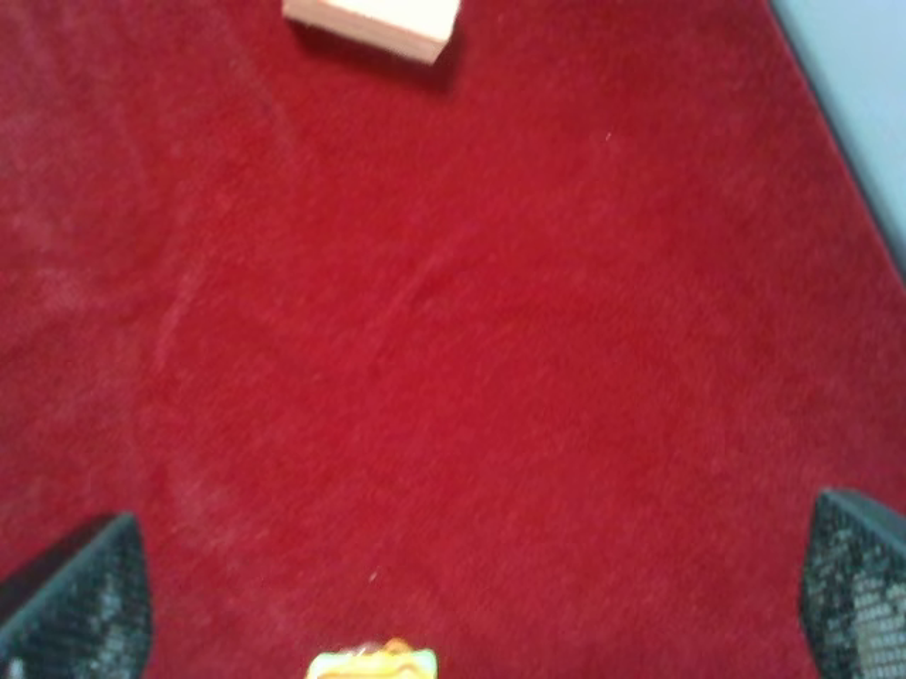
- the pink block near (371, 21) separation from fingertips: 27.5 cm
